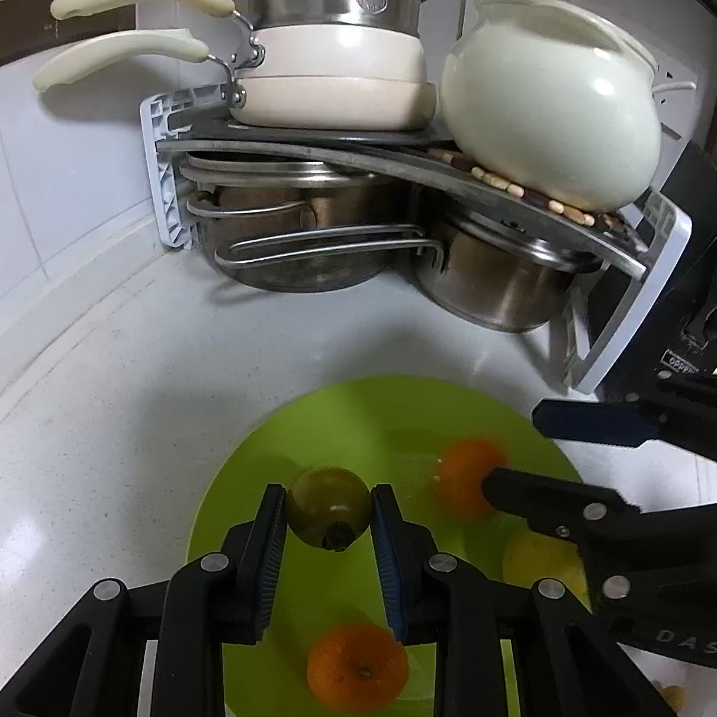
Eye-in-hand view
Input: To make the small dark green fruit near 330,510 as far from the camera as the large orange near 466,477, which way would the small dark green fruit near 330,510 need to move, toward the camera or away from the camera?
Output: Away from the camera.
Input: To drag a cursor across this photo from the small dark green fruit near 330,510 to the yellow fruit near 540,563, which way would you move the mouse, right or left?
Output: Right.
